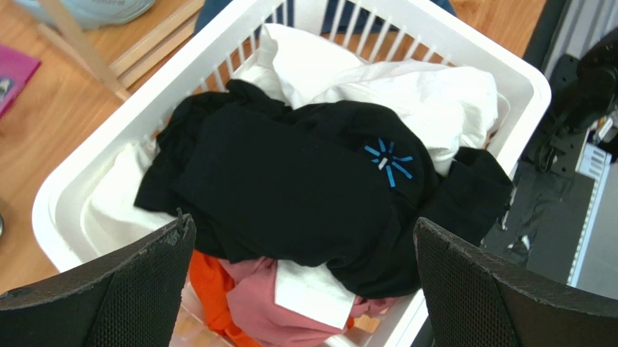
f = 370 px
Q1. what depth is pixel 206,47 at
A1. approximately 36.0 centimeters

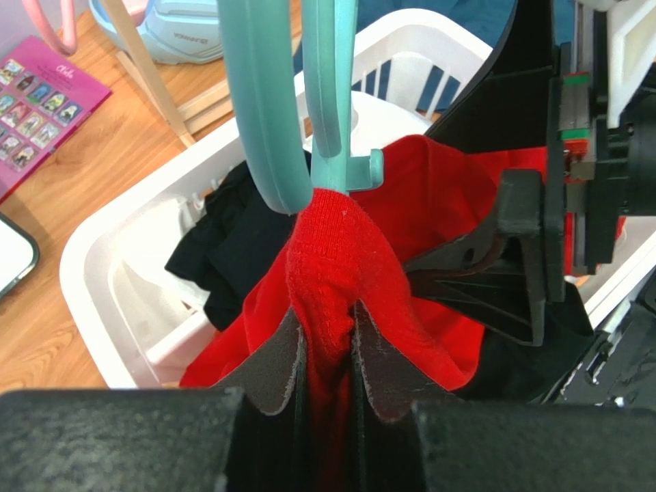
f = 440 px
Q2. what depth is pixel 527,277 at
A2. approximately 15.0 centimeters

